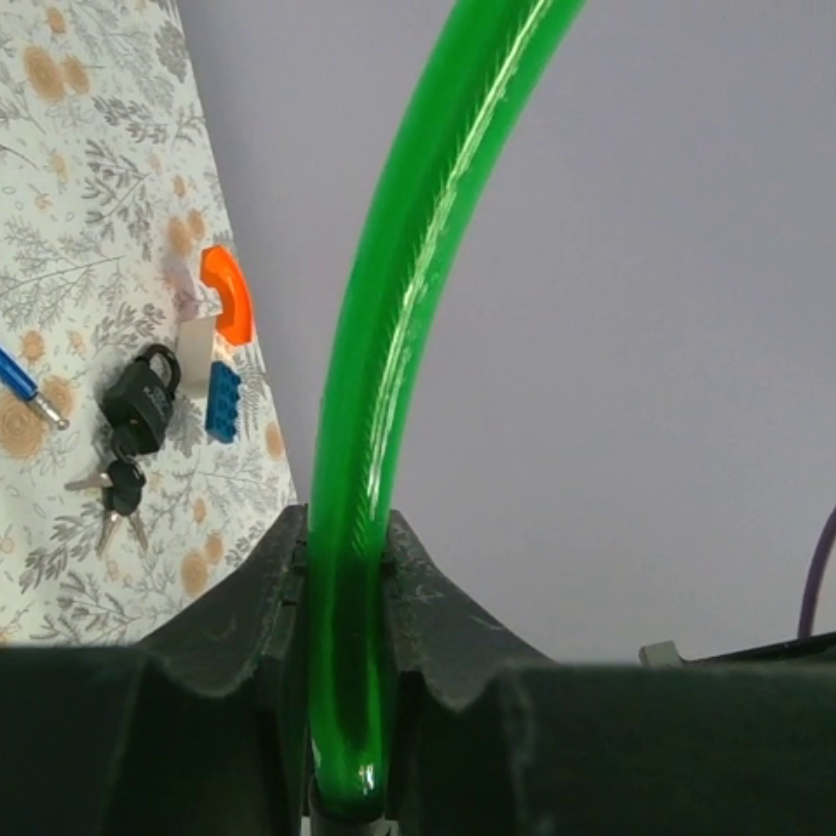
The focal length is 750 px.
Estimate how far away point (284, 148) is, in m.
0.788
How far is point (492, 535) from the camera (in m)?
0.833
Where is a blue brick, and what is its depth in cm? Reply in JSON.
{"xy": [223, 391], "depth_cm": 63.6}
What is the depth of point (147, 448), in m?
0.567
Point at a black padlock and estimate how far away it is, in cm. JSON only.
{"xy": [136, 401], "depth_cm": 55.2}
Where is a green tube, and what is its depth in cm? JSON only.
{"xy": [500, 35], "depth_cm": 8.6}
